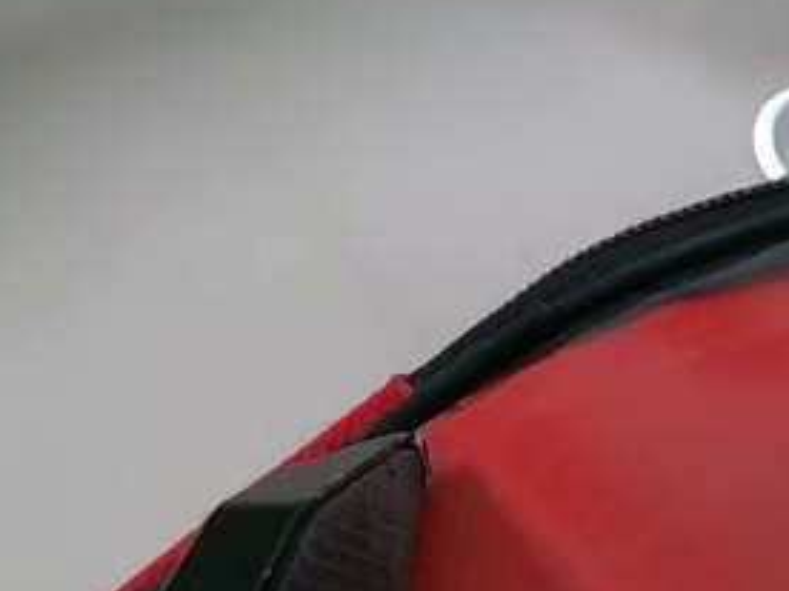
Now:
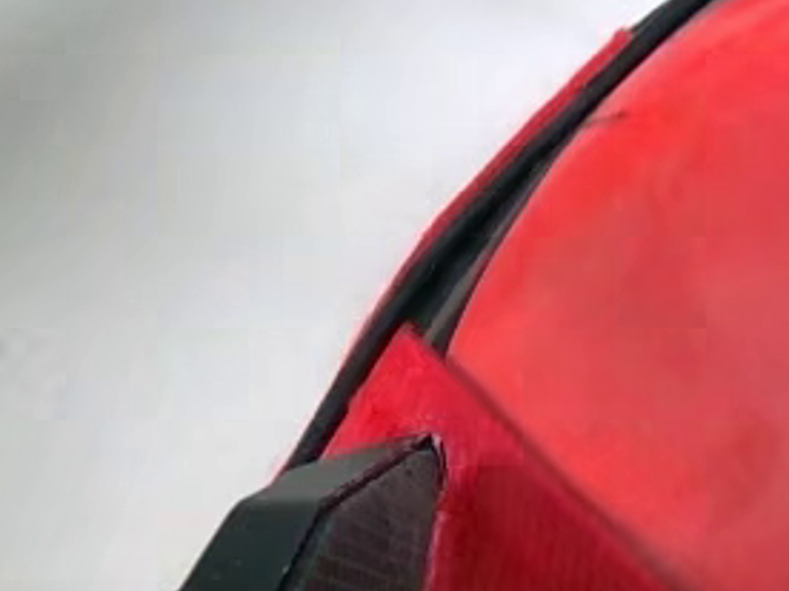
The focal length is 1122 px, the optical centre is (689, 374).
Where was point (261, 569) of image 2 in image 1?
on the gripper
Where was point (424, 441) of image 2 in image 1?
on the gripper
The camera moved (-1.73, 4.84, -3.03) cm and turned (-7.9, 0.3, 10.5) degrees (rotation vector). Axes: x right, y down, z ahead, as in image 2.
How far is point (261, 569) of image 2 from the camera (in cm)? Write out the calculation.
Match in image 1: it moves with the camera, so can't triangulate
Depth by eye ≈ 7.0 cm
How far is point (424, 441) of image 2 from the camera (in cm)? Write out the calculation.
Match in image 1: it moves with the camera, so can't triangulate
Depth by eye ≈ 9.9 cm
